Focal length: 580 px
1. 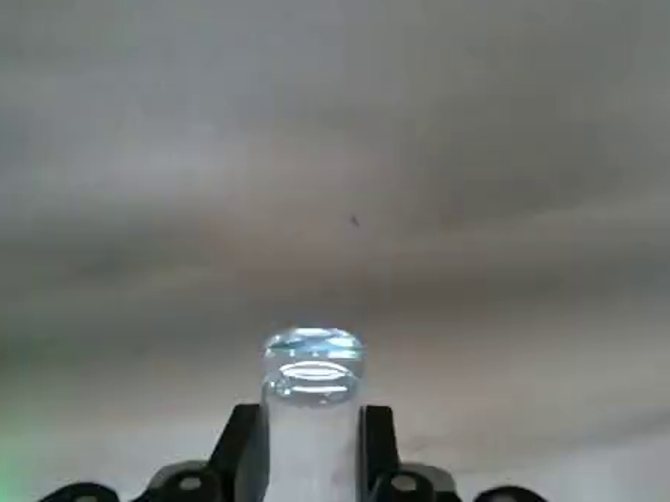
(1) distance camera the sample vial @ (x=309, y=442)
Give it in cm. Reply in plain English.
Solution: I'd say 14.3 cm.
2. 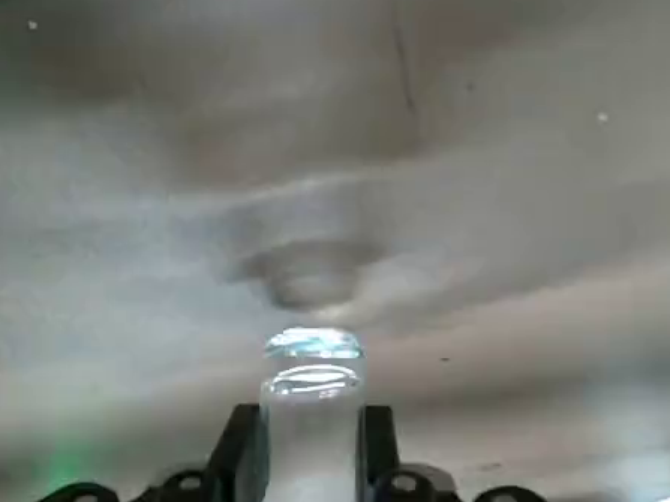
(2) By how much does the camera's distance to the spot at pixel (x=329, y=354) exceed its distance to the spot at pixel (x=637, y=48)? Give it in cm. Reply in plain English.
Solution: 5.9 cm more distance.
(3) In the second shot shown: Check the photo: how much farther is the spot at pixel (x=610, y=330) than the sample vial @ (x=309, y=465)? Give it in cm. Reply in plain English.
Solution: I'd say 7.2 cm.
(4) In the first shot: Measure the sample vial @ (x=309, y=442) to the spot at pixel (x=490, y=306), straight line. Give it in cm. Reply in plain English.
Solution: Estimated: 18.1 cm.
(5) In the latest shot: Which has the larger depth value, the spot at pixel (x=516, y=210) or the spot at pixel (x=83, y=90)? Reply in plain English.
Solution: My answer is the spot at pixel (x=516, y=210).
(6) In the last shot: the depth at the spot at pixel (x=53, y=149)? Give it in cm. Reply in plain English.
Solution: The spot at pixel (x=53, y=149) sits about 9.9 cm away.
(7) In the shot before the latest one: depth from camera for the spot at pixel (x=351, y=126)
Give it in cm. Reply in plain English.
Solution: The camera is 20.6 cm from the spot at pixel (x=351, y=126).
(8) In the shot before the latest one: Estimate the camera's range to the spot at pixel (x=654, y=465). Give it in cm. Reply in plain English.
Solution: Around 50.7 cm.
